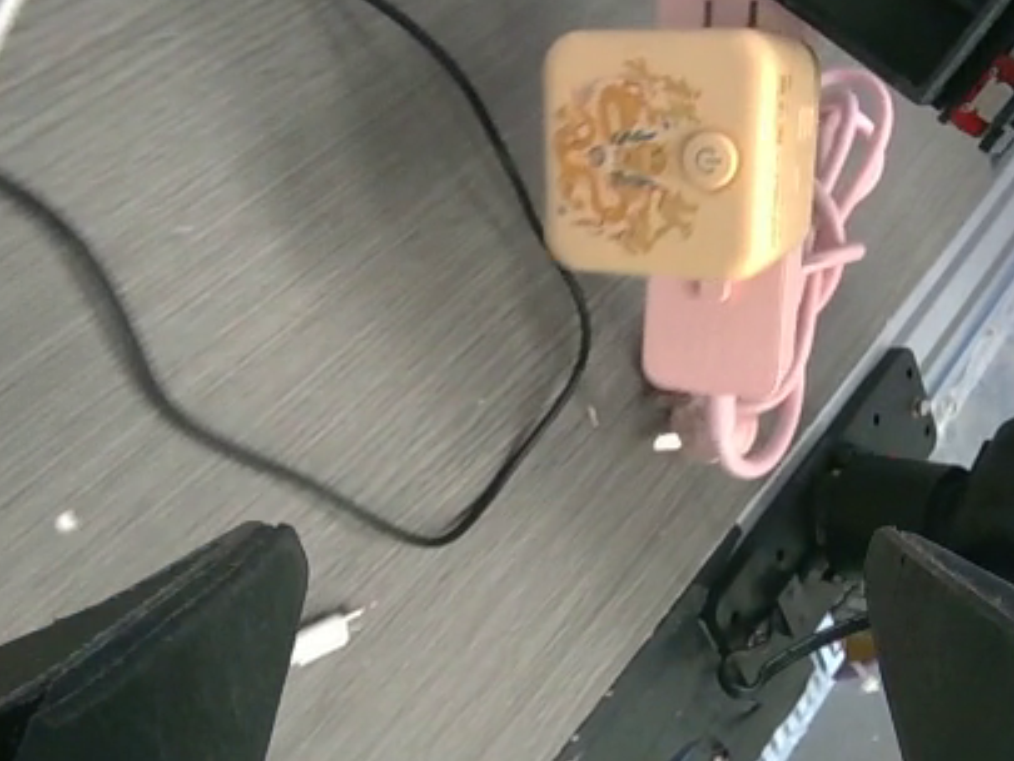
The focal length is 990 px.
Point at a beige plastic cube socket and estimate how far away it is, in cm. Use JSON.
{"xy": [682, 131], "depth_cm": 22.4}
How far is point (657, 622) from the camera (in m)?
0.413
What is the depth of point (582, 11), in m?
0.354
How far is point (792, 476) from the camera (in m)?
0.471
